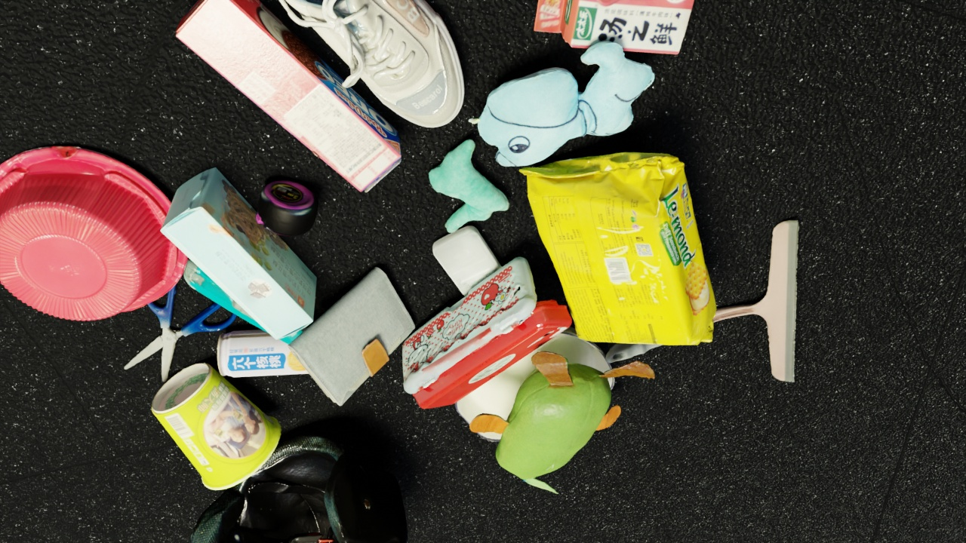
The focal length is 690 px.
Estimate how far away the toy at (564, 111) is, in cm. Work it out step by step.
Edges: (485, 142), (651, 68)
True size: about 17.0 cm
Size in pixels = sqrt((651 - 485)^2 + (142 - 68)^2) = 182 px
Distance from the camera = focal length * true size / size in pixels = 690 * 17.0 / 182 = 64.5 cm
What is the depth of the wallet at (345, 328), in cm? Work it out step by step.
Edges: (311, 377), (400, 297)
True size: about 13.3 cm
Size in pixels = sqrt((400 - 311)^2 + (377 - 297)^2) = 120 px
Distance from the camera = focal length * true size / size in pixels = 690 * 13.3 / 120 = 76.5 cm
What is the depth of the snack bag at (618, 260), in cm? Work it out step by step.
Edges: (598, 155), (643, 344)
True size: about 20.2 cm
Size in pixels = sqrt((643 - 598)^2 + (344 - 155)^2) = 194 px
Distance from the camera = focal length * true size / size in pixels = 690 * 20.2 / 194 = 71.8 cm
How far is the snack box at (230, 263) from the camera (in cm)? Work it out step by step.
Edges: (178, 188), (312, 322)
True size: about 19.2 cm
Size in pixels = sqrt((312 - 178)^2 + (322 - 188)^2) = 190 px
Distance from the camera = focal length * true size / size in pixels = 690 * 19.2 / 190 = 69.7 cm
